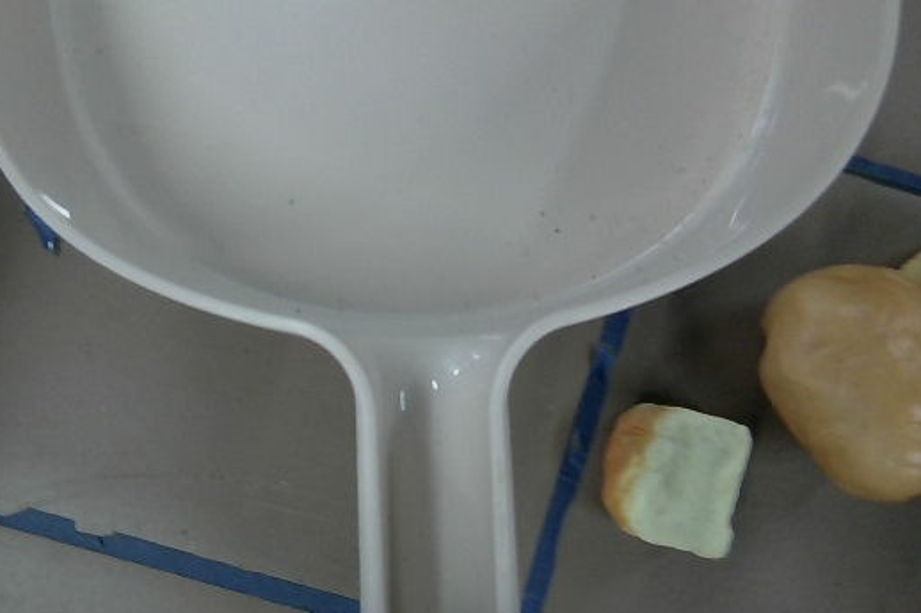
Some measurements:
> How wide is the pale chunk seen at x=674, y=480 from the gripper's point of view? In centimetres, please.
Looks like 5.7 centimetres.
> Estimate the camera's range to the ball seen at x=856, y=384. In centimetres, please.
The camera is 32.6 centimetres from the ball seen at x=856, y=384.
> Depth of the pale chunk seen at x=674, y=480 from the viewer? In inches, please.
Maybe 14.0 inches.
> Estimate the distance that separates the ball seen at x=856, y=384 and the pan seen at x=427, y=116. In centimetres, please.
21.6 centimetres
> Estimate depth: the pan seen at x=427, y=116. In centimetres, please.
Its depth is about 22.4 centimetres.
